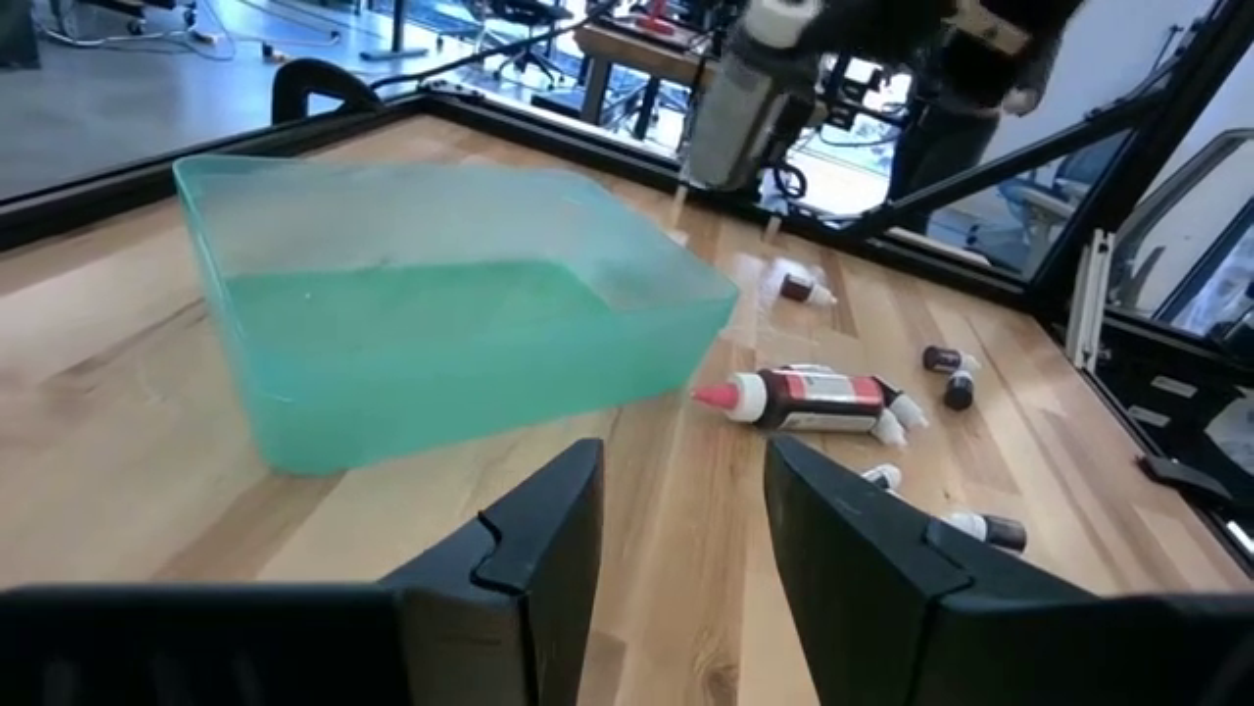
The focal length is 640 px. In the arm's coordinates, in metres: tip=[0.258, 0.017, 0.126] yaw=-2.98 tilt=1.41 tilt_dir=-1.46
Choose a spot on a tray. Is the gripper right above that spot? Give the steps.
Tray: at (453, 312)
Spot straight below the gripper: below the image
Gap right in the image ≈ -0.090 m
Gap up in the image ≈ 0.274 m
Image right, in the arm's axes = (cos(yaw), sin(yaw)) = (cos(-2.98), sin(-2.98)) = (-0.987, -0.161)
Image up, in the arm's axes = (-sin(yaw), cos(yaw)) = (0.161, -0.987)
Move = gap right × image right + gap up × image up = -0.090 × (-0.987, -0.161) + 0.274 × (0.161, -0.987) = (0.133, -0.256) m
Target = tip + move = (0.258, 0.017) + (0.133, -0.256) = (0.391, -0.239) m
Length of the move = √(0.133² + (-0.256)²) = 0.288 m
Lined up (within 0.02 m)? 0.288 ≥ 0.02, so no
